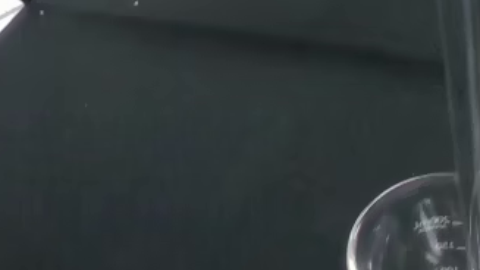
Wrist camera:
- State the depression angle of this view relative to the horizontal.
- 44 deg
